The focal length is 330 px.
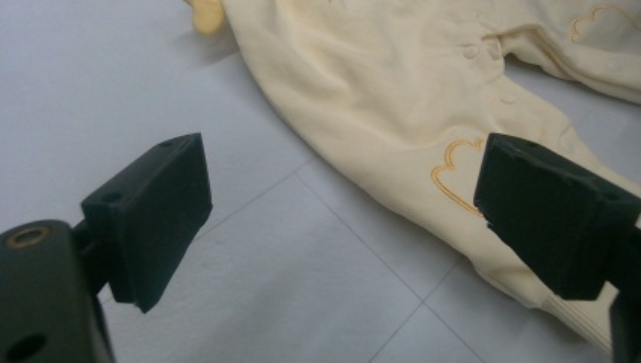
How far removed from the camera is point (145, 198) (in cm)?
6.8

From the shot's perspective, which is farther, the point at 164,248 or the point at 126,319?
the point at 126,319

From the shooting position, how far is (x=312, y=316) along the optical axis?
0.143 meters

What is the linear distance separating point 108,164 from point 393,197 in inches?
6.03

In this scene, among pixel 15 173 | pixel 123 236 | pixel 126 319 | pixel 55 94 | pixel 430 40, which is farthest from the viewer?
pixel 430 40

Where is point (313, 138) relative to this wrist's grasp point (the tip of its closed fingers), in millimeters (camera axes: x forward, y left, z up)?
(78, 9, 20)

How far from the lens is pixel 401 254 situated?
16.0 cm

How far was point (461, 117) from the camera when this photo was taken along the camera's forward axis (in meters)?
0.188

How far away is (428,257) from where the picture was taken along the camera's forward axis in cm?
16.0

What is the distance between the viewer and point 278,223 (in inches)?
6.52

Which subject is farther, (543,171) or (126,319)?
(126,319)

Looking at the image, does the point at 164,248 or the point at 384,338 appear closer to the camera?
the point at 164,248

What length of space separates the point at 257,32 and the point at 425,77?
4.28 inches

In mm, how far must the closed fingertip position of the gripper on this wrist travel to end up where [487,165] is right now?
45

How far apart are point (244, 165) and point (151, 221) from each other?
0.114 metres

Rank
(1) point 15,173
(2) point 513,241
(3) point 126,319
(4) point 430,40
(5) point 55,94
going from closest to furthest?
1. (2) point 513,241
2. (3) point 126,319
3. (1) point 15,173
4. (5) point 55,94
5. (4) point 430,40

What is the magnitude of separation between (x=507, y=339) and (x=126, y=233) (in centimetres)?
15.5

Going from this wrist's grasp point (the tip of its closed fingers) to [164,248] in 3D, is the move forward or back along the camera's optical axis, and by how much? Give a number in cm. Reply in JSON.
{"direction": "back", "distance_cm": 3.3}

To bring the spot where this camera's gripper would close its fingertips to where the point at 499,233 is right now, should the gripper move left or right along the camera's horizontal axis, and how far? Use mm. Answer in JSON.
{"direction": "right", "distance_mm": 44}

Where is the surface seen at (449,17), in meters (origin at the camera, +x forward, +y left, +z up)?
(0.242, -0.096, 0.122)

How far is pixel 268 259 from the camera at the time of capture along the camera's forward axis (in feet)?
0.509

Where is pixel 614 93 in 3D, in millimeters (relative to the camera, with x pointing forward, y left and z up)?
(222, -200, 61)

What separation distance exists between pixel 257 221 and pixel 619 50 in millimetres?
292

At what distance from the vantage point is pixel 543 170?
0.241ft

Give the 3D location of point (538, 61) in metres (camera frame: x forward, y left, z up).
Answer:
(0.231, -0.155, 0.086)

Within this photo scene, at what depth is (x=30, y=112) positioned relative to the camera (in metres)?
0.193

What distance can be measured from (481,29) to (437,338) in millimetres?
207
